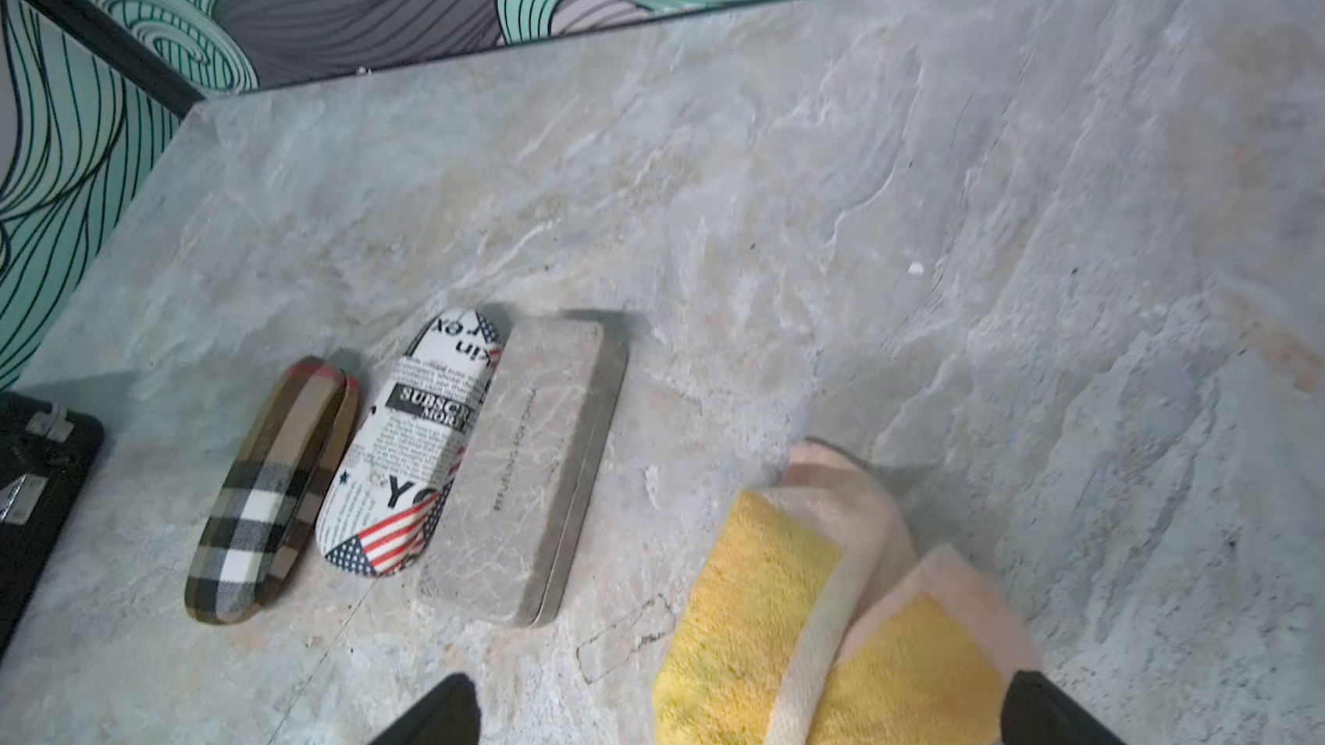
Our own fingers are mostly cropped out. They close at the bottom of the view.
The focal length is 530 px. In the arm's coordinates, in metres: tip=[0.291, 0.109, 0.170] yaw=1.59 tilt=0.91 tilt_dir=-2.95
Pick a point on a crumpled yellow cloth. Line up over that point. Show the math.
Crumpled yellow cloth: at (885, 714)
Spot straight below the gripper: (807, 691)
Error right in the picture ≈ 0.025 m
Error up in the picture ≈ -0.005 m
Picture right, in the arm's axes = (cos(yaw), sin(yaw)) = (cos(1.59), sin(1.59)) = (-0.019, 1.000)
Picture up, in the arm's axes = (-sin(yaw), cos(yaw)) = (-1.000, -0.019)
Move = error right * picture right + error up * picture up = 0.025 * (-0.019, 1.000) + (-0.005) * (-1.000, -0.019) = (0.005, 0.025) m
New position = tip + move = (0.291, 0.109) + (0.005, 0.025) = (0.296, 0.134) m
Distance to move = sqrt(0.005^2 + 0.025^2) = 0.025 m
Lined up already (within 0.02 m)? 0.025 >= 0.02, so no
